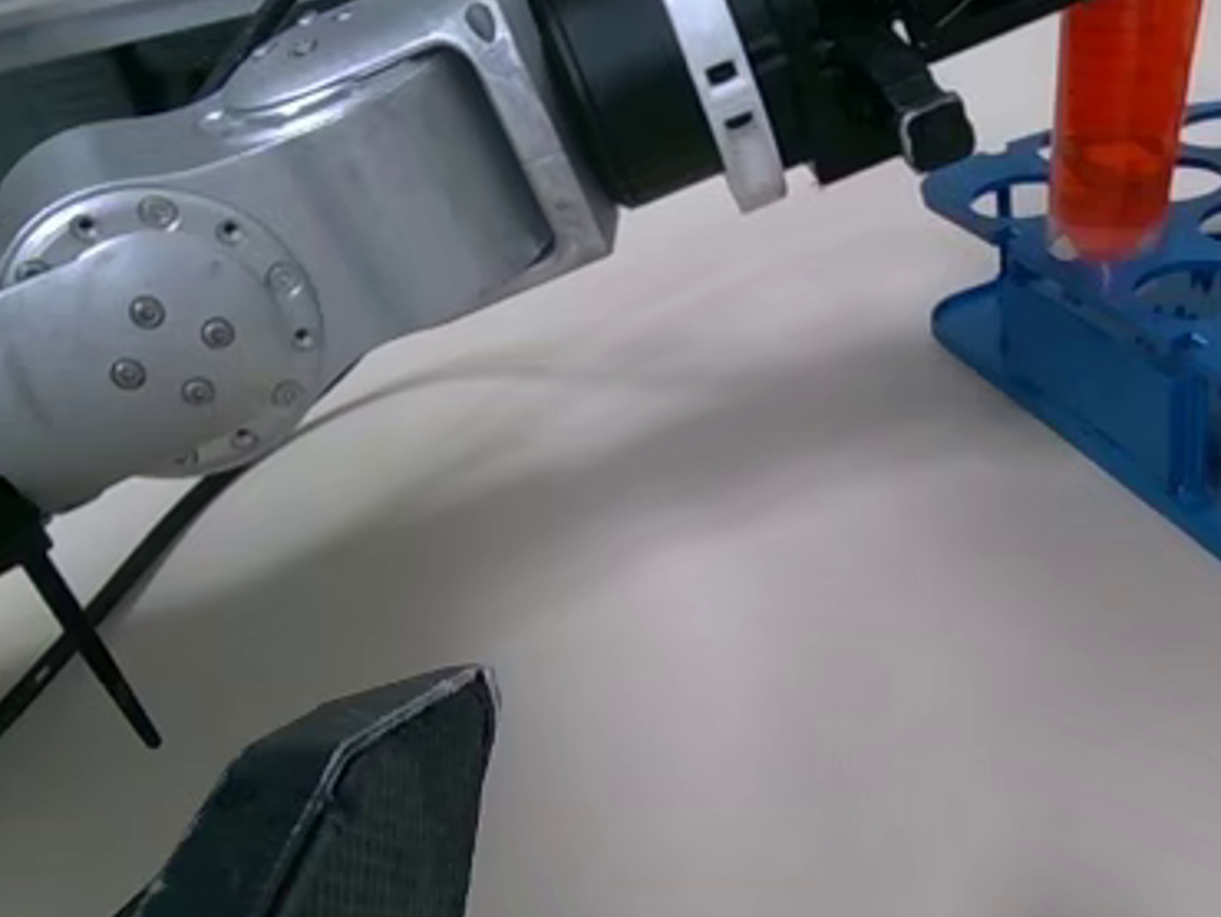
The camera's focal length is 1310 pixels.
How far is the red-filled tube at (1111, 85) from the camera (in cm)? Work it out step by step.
True size ≈ 2.8 cm
Endpoints: (1061, 77), (1187, 98)
Apparent size = √((1187 - 1061)² + (98 - 77)²) = 128 px
Distance from the camera = focal length × true size / apparent size = 1310 × 2.8 / 128 = 28.7 cm
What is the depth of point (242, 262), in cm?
22.1
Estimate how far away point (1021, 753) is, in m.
0.23
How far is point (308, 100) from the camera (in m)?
0.22
